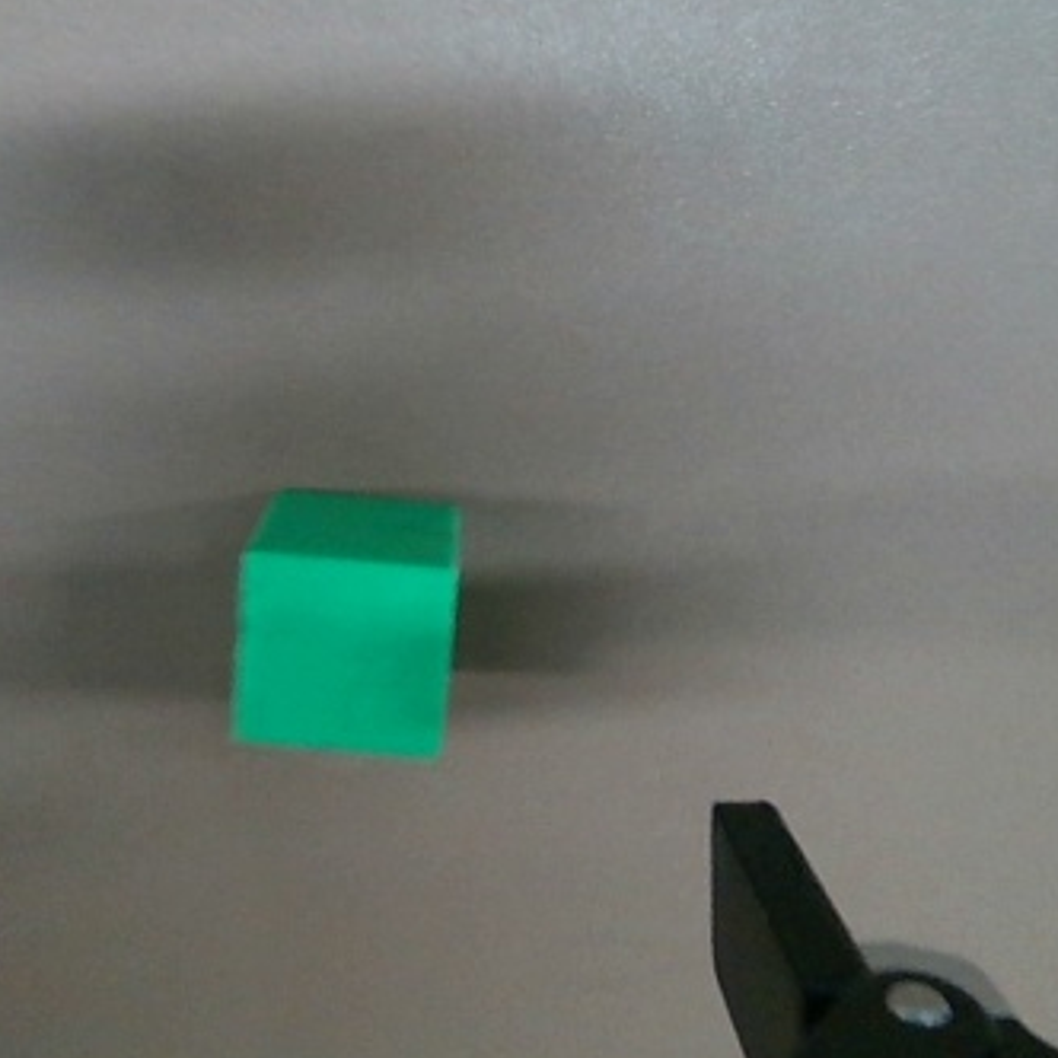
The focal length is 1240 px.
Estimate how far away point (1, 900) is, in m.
0.260
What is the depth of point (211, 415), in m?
0.234
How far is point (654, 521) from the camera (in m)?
0.236
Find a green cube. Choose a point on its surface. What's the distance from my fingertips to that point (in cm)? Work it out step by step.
Where the fingertips would meet: pixel (350, 827), depth ≈ 16.4 cm
Green cube: pixel (348, 578), depth ≈ 20.8 cm
Ahead = object depth - fingertip depth = 20.8 - 16.4 = 4.4 cm
Right of the fingertips ≈ -0.3 cm
Down from the fingertips ≈ -2.6 cm
Total distance = √(ahead² + right² + down²) = √(4.4² + (-0.3)² + (-2.6)²) = 5.1 cm
